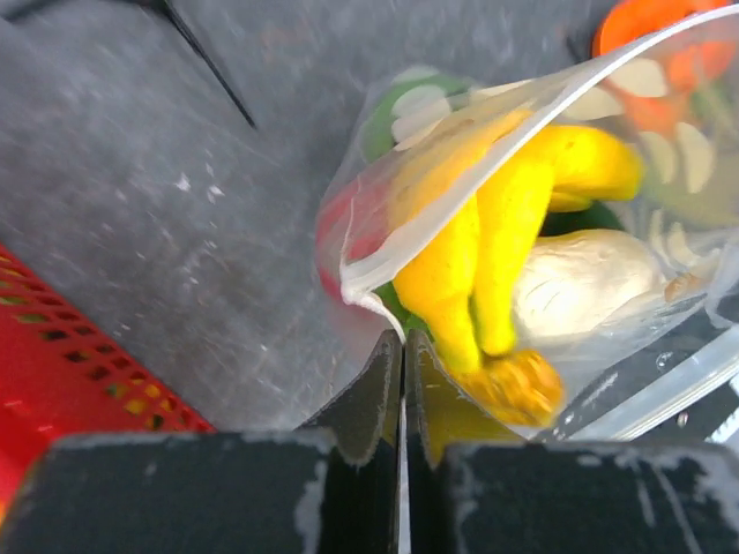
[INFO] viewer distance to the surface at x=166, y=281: 0.398 metres
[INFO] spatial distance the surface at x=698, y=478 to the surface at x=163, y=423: 0.336 metres
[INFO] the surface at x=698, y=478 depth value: 0.031 metres
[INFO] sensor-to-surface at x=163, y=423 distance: 0.321 metres
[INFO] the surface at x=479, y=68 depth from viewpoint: 0.427 metres
